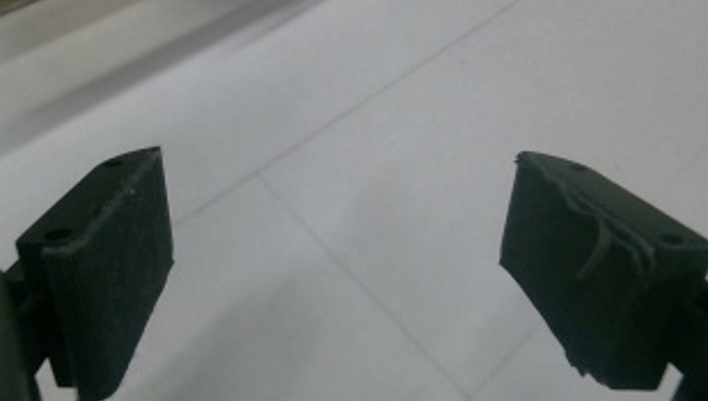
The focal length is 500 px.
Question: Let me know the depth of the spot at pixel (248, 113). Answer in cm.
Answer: Depth: 17.5 cm.

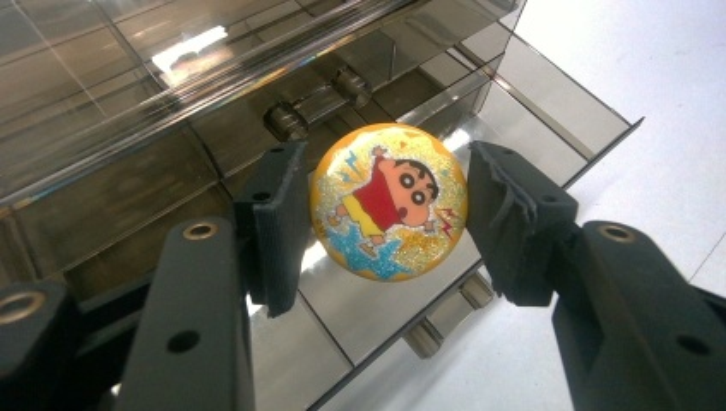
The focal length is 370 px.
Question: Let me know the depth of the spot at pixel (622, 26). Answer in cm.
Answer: Depth: 28.2 cm.

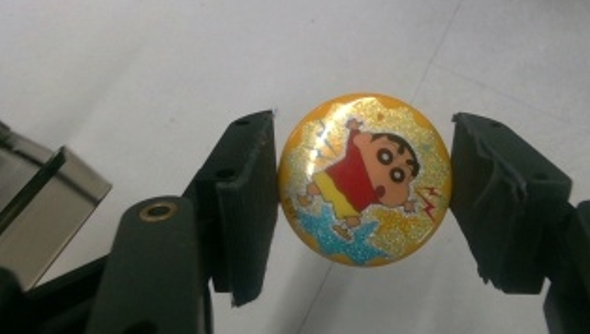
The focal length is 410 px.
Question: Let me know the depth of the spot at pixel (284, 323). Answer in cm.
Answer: Depth: 14.3 cm.

